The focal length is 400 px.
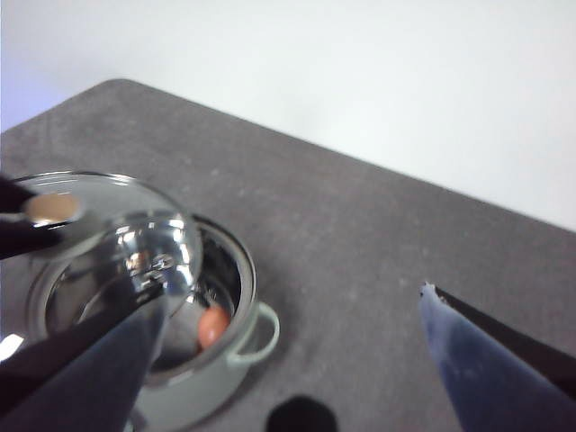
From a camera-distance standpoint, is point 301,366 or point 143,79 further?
point 143,79

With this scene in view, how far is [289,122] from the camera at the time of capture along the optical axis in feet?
2.940

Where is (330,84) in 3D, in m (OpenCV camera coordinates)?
(0.070, -0.256, 0.795)

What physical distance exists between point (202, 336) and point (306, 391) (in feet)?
0.506

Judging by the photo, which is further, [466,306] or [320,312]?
[320,312]

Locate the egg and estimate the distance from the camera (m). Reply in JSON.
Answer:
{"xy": [213, 326], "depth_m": 0.462}

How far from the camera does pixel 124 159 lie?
807 millimetres

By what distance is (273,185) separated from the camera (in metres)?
0.787

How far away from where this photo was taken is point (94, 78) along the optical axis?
1.072m

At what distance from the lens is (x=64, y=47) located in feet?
3.427

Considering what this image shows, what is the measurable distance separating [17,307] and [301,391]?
40.3 centimetres

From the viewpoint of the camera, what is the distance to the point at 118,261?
0.519m

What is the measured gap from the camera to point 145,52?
3.112ft

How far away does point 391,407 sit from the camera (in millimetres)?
507

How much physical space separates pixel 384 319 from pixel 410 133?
14.73 inches

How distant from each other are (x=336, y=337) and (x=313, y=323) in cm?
3.8

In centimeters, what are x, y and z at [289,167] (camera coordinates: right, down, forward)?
(-1.2, -9.6, 83.2)

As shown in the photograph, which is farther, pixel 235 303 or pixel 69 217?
pixel 235 303
